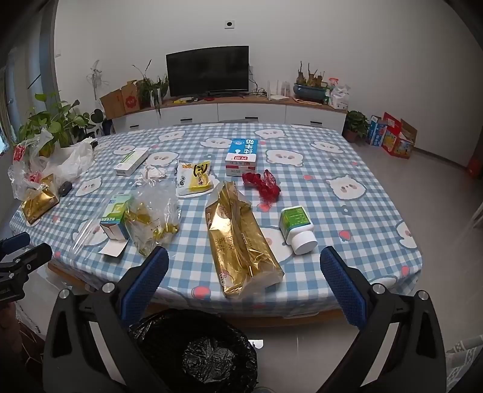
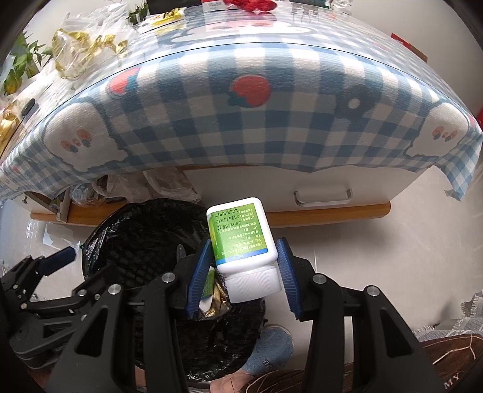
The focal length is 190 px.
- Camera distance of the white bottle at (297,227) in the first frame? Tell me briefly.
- The depth is 0.257 meters.
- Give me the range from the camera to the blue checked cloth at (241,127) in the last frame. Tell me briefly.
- Estimated at 0.115 meters.
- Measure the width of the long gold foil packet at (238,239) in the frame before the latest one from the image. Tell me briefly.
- Looks like 0.079 meters.
